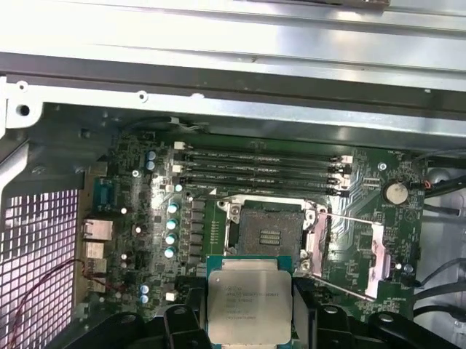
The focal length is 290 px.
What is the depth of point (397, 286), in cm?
27.5
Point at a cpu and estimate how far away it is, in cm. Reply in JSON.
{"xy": [250, 298], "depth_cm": 14.7}
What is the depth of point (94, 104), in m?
0.119
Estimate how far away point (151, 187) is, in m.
0.271
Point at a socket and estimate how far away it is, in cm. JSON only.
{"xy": [268, 233], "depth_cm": 27.0}
